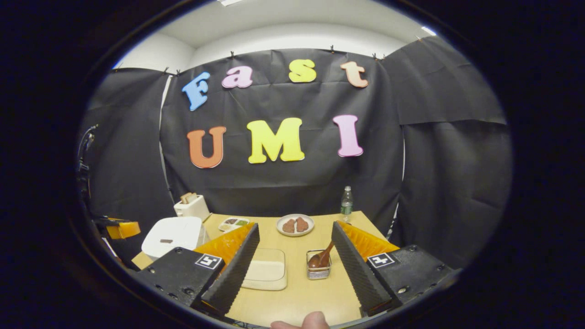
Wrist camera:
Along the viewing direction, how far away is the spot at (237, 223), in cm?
I'd estimate 74.5 centimetres.
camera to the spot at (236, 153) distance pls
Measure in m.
I'd estimate 0.917 metres.
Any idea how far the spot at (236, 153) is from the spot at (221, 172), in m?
That's roughly 0.183 metres.
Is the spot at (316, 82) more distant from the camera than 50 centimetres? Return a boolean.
True
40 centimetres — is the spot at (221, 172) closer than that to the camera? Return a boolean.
False
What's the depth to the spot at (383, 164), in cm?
It's about 90.8 centimetres away.
